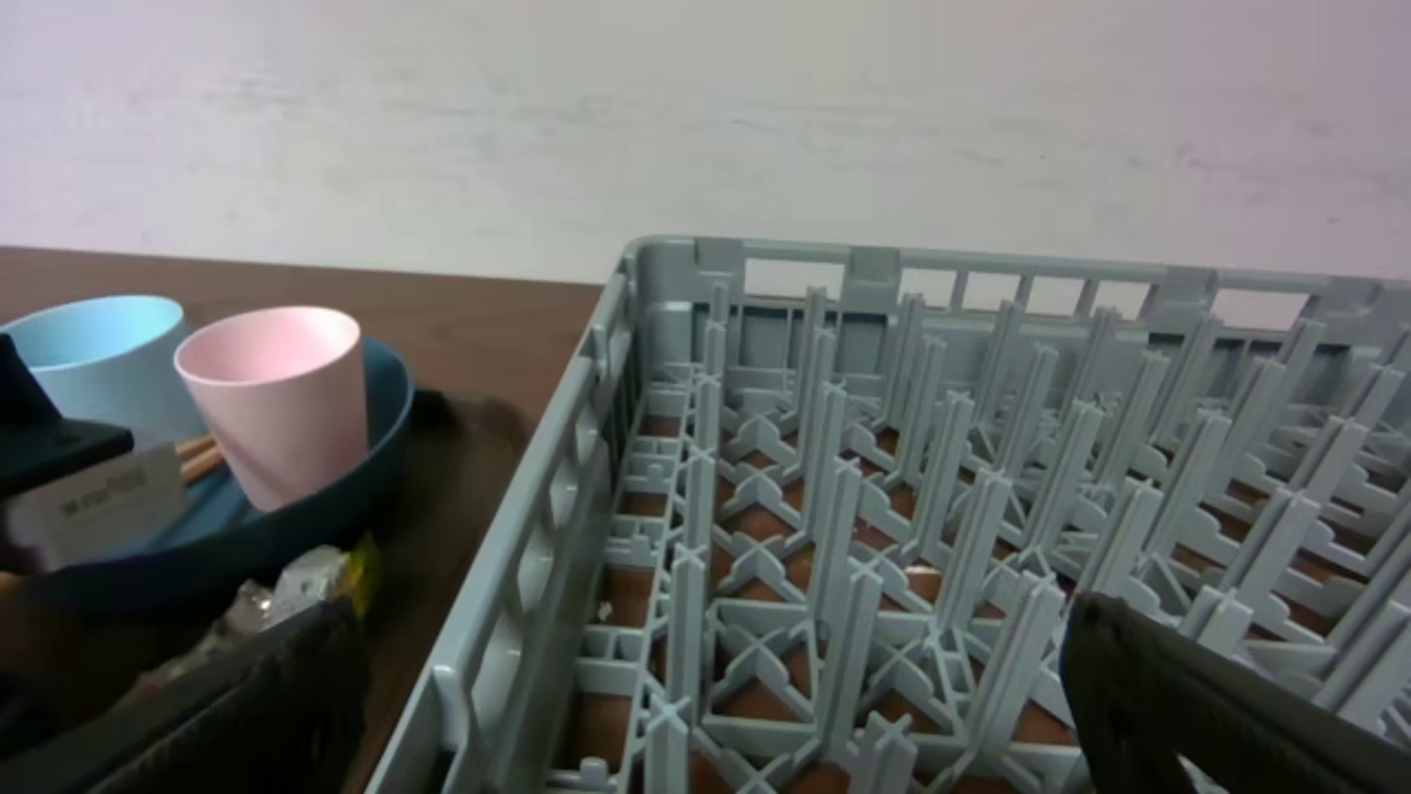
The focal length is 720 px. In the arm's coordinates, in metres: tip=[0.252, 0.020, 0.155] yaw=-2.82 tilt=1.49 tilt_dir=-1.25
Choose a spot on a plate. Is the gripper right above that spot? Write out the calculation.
Plate: pixel (228, 543)
Going straight down, the gripper lands: below the picture
Gap right in the picture ≈ -0.185 m
Gap up in the picture ≈ 0.150 m
Picture right, in the arm's axes = (cos(yaw), sin(yaw)) = (cos(-2.82), sin(-2.82)) = (-0.949, -0.316)
Picture up, in the arm's axes = (-sin(yaw), cos(yaw)) = (0.316, -0.949)
Move = gap right × picture right + gap up × picture up = -0.185 × (-0.949, -0.316) + 0.150 × (0.316, -0.949) = (0.223, -0.084) m
New position = tip + move = (0.252, 0.020) + (0.223, -0.084) = (0.475, -0.064) m
Length of the move = √(0.223² + (-0.084)²) = 0.238 m
Lined up (within 0.02 m)? 0.238 ≥ 0.02, so no
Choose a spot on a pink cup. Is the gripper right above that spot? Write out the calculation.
Pink cup: pixel (281, 422)
Going straight down, the gripper lands: below the picture
Gap right in the picture ≈ -0.178 m
Gap up in the picture ≈ 0.193 m
Picture right, in the arm's axes = (cos(yaw), sin(yaw)) = (cos(-2.82), sin(-2.82)) = (-0.949, -0.316)
Picture up, in the arm's axes = (-sin(yaw), cos(yaw)) = (0.316, -0.949)
Move = gap right × picture right + gap up × picture up = -0.178 × (-0.949, -0.316) + 0.193 × (0.316, -0.949) = (0.230, -0.127) m
New position = tip + move = (0.252, 0.020) + (0.230, -0.127) = (0.482, -0.107) m
Length of the move = √(0.230² + (-0.127)²) = 0.263 m
Lined up (within 0.02 m)? 0.263 ≥ 0.02, so no
